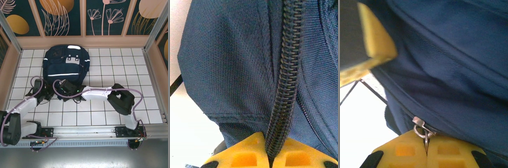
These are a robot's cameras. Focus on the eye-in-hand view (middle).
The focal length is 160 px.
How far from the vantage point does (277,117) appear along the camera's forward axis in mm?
65

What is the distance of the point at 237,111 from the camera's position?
0.288ft

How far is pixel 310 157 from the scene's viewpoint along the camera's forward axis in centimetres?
6.6

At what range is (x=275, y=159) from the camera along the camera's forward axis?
2.54 inches

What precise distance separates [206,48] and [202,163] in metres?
0.09

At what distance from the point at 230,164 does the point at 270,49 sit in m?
0.05

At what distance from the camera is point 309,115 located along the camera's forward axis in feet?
0.29

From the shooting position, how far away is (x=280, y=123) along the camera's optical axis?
2.58 inches

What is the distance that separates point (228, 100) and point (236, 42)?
30mm

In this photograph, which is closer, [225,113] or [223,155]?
[223,155]

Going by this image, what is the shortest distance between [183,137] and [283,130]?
7.6 centimetres

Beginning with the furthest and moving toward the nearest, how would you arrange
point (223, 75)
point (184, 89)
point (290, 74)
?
point (184, 89) > point (223, 75) > point (290, 74)

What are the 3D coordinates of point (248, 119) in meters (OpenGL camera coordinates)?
(-0.003, -0.019, -0.088)

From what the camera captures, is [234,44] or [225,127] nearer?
[234,44]

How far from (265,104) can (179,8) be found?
0.229 ft

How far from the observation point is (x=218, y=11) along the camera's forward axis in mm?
71

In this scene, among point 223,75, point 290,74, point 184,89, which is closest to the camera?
point 290,74

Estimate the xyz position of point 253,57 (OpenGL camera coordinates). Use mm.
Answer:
(0, 12, -74)

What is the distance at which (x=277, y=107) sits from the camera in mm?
64

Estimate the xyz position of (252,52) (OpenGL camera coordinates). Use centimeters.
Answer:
(0.0, 1.4, -7.3)

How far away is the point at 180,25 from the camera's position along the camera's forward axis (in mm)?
94

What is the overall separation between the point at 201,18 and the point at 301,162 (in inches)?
3.06
